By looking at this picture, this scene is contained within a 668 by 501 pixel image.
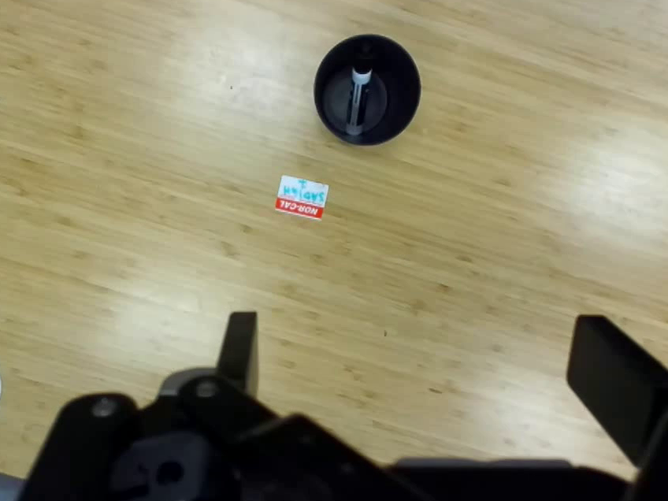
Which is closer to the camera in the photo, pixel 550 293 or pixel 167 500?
pixel 167 500

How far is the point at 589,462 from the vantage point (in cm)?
69.4

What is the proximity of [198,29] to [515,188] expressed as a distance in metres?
0.370

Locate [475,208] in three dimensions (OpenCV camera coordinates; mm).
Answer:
(152, -45, 632)

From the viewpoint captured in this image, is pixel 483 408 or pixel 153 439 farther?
pixel 483 408

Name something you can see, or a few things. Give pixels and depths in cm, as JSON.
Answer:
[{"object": "marker", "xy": [359, 99], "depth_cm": 53.8}, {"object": "red-and-white label", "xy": [302, 198], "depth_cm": 62.2}, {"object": "cup", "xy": [398, 96], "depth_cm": 54.4}]

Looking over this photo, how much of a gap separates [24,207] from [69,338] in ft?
0.500

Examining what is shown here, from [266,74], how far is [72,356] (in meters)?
0.381

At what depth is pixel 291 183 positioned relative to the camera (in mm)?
618

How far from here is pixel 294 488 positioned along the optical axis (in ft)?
0.271

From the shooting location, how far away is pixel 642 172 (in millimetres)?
633

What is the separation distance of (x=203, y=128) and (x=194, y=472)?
0.531 m

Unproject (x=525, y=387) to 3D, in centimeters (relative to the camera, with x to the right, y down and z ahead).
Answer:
(22.1, 15.8, 67.5)

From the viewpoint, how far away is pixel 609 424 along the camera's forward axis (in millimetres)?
142

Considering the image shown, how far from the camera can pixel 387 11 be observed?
1.930ft

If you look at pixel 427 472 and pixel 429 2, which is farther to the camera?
pixel 429 2

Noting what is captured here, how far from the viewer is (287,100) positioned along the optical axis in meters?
0.601

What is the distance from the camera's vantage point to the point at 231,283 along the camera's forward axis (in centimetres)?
63.7
